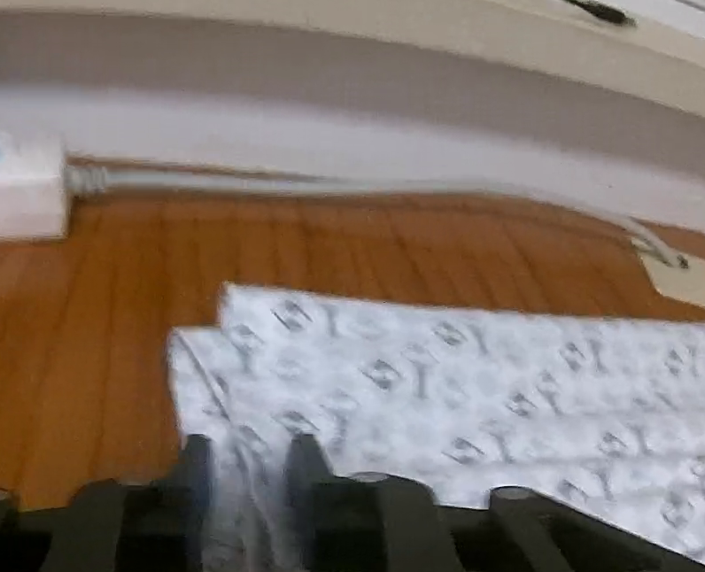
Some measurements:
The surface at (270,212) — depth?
about 0.297 metres
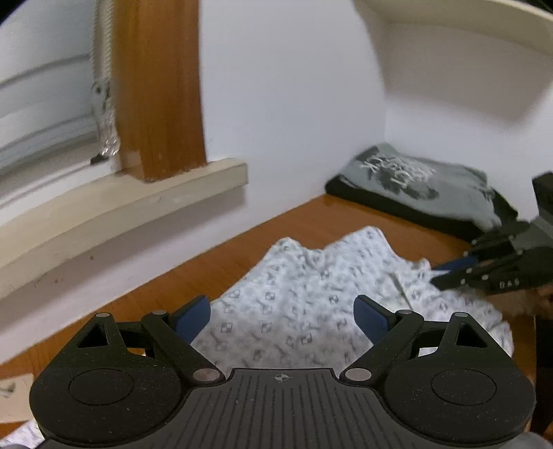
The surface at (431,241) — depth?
about 0.363 metres
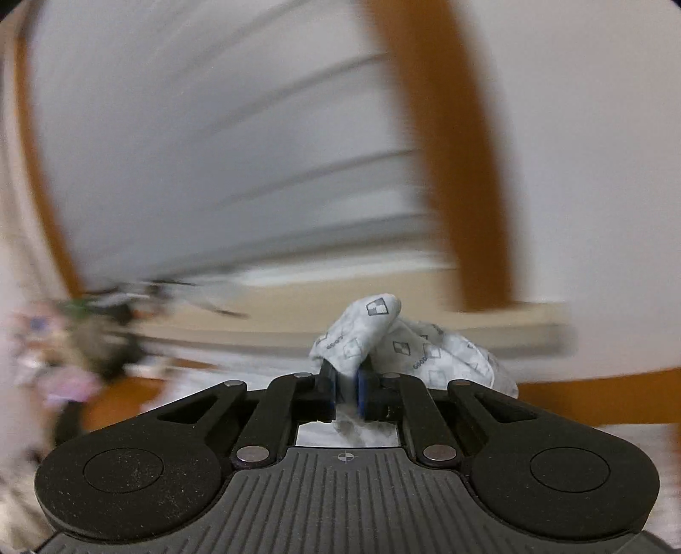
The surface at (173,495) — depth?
about 0.041 metres
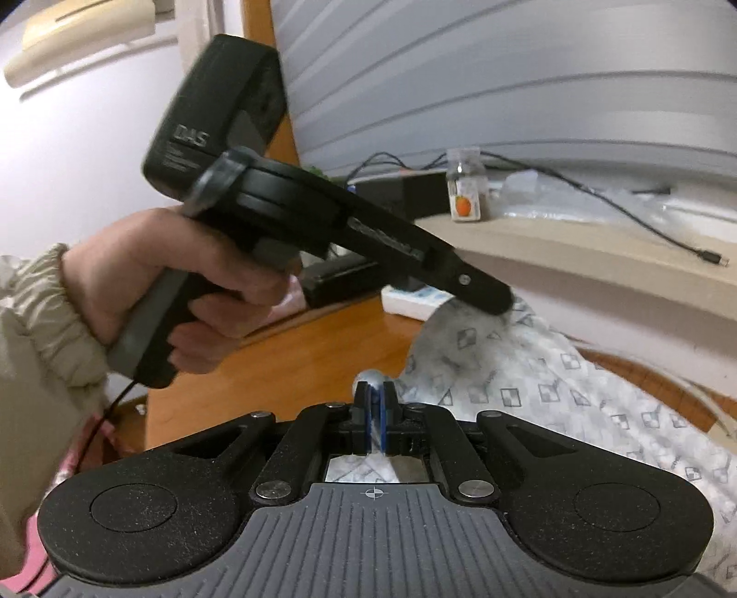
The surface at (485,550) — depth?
about 0.043 metres
